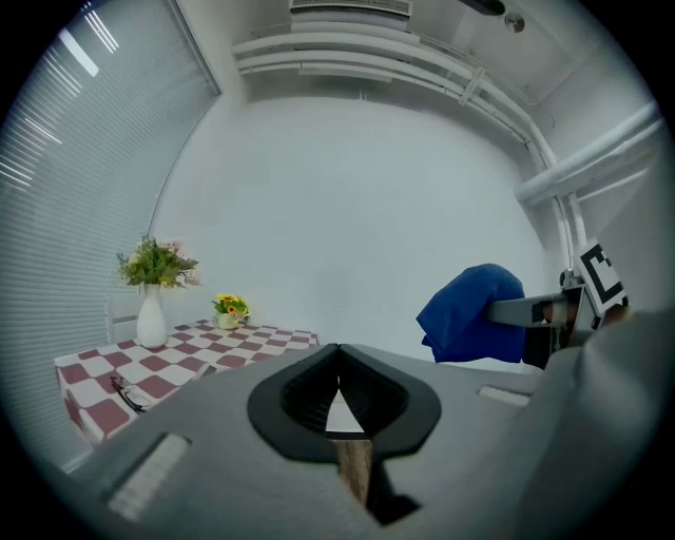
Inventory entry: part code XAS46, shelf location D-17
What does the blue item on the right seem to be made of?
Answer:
It seems to be made of fabric.
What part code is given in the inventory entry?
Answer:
XAS46
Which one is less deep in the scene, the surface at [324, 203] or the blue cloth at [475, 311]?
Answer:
The nearer one is the blue cloth at [475, 311].
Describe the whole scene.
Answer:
A wide, round fisheye view shows a plain white room with pipes running along the upper wall and blinds on the left. A table with a red and white checkered top holds a tall white vase of flowers, a small pot of yellow flowers and a pair of glasses. Black gripper jaws are in the foreground, and a blue cloth is held by another gripper on the right.
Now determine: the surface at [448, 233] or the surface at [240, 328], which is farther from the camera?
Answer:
The surface at [448, 233], I'd say.
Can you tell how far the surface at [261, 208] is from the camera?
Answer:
86.0 cm.
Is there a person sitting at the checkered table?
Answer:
No, nobody is there.
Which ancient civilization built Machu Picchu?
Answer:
Machu Picchu was built by the Inca civilization in the 15th century.
